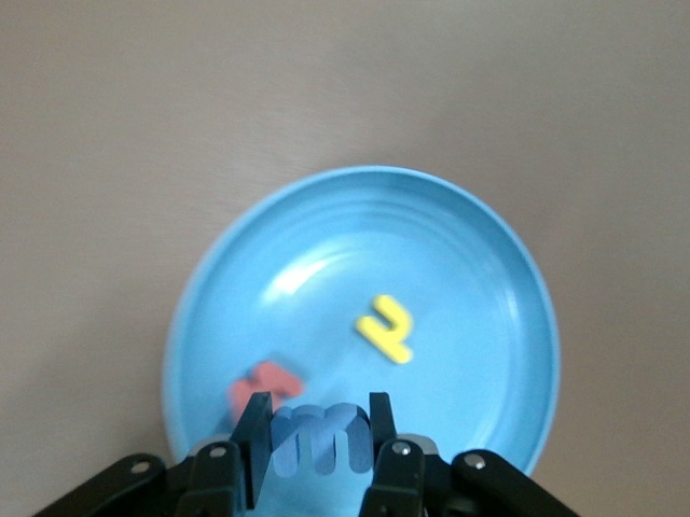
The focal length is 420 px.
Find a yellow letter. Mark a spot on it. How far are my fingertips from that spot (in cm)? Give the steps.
Where the fingertips would meet: at (319, 411), depth ≈ 16.4 cm
Yellow letter: at (387, 329), depth ≈ 22.0 cm
Ahead = object depth − fingertip depth = 22.0 − 16.4 = 5.6 cm
Right of the fingertips ≈ 3.2 cm
Down from the fingertips ≈ -2.3 cm
Straight-line distance = √(ahead² + right² + down²) = √(5.6² + 3.2² + (-2.3)²) = 6.8 cm
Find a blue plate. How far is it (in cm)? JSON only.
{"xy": [453, 247], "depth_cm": 23.1}
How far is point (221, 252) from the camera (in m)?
0.186
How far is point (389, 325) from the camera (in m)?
0.223
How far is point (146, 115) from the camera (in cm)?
20.4
